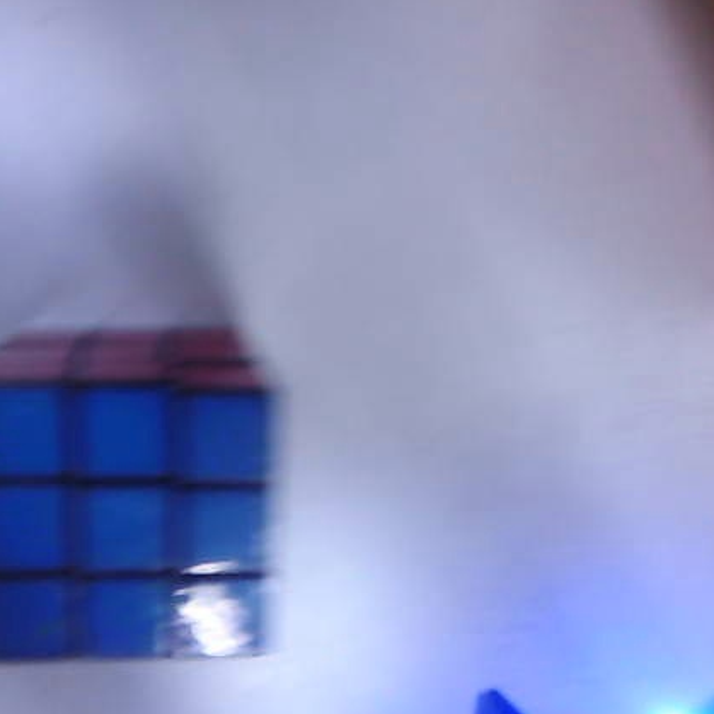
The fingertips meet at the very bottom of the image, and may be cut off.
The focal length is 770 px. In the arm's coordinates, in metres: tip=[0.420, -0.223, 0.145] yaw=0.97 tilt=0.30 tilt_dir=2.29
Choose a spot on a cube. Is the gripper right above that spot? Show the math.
Cube: pixel (121, 500)
Going straight down, the gripper lands at: (183, 521)
Gap right in the image ≈ -0.012 m
Gap up in the image ≈ 0.004 m
Image right, in the arm's axes = (cos(yaw), sin(yaw)) = (cos(0.97), sin(0.97)) = (0.565, 0.825)
Image up, in the arm's axes = (-sin(yaw), cos(yaw)) = (-0.825, 0.565)
Move = gap right × image right + gap up × image up = -0.012 × (0.565, 0.825) + 0.004 × (-0.825, 0.565) = (-0.010, -0.008) m
Target = tip + move = (0.420, -0.223) + (-0.010, -0.008) = (0.410, -0.231) m
Length of the move = √((-0.010)² + (-0.008)²) = 0.013 m
Lined up (within 0.02 m)? 0.013 < 0.02, so yes
